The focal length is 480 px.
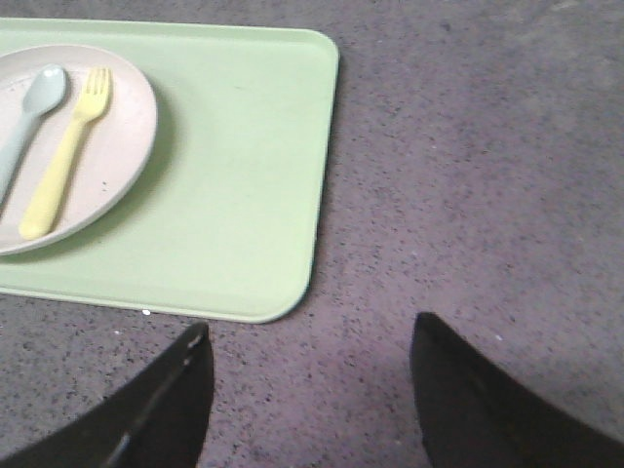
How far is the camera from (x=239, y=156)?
1.217 ft

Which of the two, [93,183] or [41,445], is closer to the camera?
[41,445]

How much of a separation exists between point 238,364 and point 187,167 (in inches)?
6.20

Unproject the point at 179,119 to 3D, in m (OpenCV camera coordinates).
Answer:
(-0.106, -0.084, 0.394)

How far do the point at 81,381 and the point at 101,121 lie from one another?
0.680 feet

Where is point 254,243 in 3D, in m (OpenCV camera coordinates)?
(-0.037, 0.014, 0.331)

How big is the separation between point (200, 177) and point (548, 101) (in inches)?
10.98

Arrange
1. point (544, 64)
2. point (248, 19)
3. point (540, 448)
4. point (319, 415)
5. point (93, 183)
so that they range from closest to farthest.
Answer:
point (540, 448) → point (319, 415) → point (93, 183) → point (544, 64) → point (248, 19)

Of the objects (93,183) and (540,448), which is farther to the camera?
(93,183)

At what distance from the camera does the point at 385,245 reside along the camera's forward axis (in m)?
0.33

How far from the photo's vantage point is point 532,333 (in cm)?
29.0

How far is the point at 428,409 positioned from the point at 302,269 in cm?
20.9

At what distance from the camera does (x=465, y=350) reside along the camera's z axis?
0.307 ft

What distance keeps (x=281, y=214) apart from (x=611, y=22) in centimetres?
34.4

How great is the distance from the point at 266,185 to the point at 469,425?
0.946 feet

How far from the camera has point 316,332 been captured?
0.30m

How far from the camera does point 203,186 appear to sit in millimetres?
358

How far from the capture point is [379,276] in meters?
0.32

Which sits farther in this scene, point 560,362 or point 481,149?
point 481,149

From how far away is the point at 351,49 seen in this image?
430 millimetres

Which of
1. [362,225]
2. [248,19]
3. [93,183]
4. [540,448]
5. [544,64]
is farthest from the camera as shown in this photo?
[248,19]

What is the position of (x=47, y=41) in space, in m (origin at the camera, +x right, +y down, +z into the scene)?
(-0.245, -0.170, 0.454)

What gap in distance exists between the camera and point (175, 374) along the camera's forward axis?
3.43 inches
